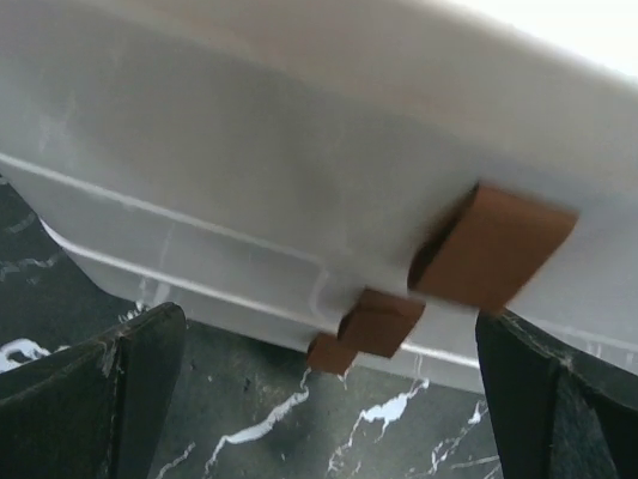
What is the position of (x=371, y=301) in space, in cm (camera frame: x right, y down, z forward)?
(1.7, 2.0, 16.5)

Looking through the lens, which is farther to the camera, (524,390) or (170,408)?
(170,408)

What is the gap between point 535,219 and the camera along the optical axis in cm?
9.5

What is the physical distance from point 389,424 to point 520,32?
0.254 meters

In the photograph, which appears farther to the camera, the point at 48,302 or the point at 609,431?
the point at 48,302

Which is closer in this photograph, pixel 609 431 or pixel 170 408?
pixel 609 431

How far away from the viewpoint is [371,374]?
0.952 ft

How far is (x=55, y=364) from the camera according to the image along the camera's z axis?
98 millimetres

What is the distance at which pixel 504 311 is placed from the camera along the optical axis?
0.127 meters

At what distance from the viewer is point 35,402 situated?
0.082 m

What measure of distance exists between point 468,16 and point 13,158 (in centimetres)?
11.9

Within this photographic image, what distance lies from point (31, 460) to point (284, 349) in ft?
0.687

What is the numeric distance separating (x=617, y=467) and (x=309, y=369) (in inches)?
8.87

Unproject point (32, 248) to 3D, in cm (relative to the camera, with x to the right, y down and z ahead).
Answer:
(-14.9, 0.5, 28.2)

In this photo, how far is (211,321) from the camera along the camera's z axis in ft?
0.881

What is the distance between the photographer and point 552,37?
0.213ft

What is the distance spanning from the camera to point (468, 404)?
294 millimetres
